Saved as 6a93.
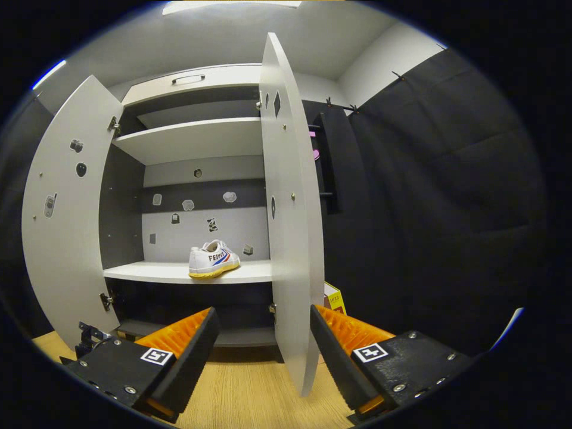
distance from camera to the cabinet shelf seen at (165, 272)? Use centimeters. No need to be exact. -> ~41 centimeters.
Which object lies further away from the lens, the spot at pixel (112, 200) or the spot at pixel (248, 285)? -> The spot at pixel (248, 285).
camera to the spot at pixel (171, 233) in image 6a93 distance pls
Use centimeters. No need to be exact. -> ~62 centimeters.
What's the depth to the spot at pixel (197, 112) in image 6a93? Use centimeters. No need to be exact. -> ~57 centimeters.
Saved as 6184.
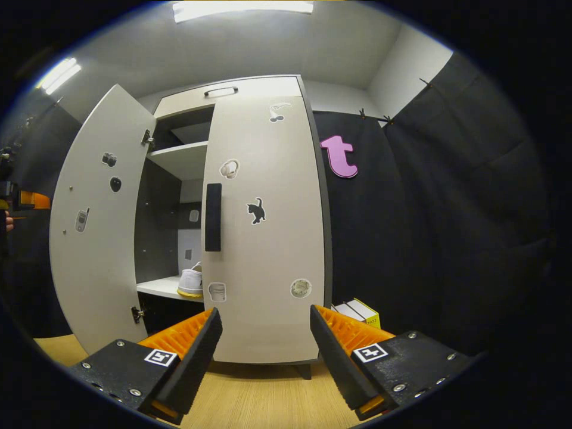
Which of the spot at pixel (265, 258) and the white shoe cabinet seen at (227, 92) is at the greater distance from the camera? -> The white shoe cabinet seen at (227, 92).
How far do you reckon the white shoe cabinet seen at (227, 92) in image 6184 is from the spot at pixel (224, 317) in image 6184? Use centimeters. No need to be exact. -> ~74 centimeters.
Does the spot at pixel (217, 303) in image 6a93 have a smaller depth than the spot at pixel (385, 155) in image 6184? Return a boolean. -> True
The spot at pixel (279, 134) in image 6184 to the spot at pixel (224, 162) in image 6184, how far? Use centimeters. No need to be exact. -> ~16 centimeters.
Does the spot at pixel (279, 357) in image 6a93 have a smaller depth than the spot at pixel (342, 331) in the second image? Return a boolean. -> False
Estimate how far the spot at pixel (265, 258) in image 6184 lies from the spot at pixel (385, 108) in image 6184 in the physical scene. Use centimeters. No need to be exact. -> ~215 centimeters.
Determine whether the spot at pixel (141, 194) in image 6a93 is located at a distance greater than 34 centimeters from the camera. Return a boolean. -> True
